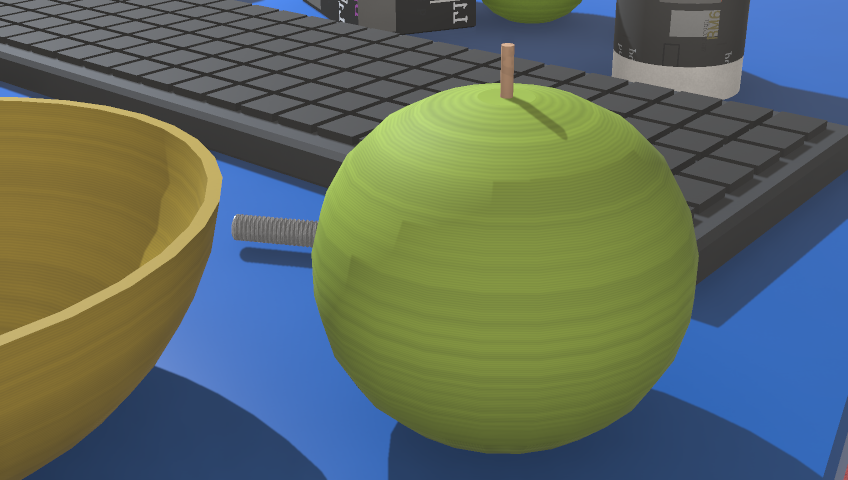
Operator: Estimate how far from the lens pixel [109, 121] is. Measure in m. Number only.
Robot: 0.268
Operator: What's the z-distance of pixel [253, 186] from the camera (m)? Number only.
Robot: 0.363
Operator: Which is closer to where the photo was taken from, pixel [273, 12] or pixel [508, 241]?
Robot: pixel [508, 241]
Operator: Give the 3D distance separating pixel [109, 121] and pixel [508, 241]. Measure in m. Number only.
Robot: 0.125
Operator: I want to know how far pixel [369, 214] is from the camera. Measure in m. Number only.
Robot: 0.200
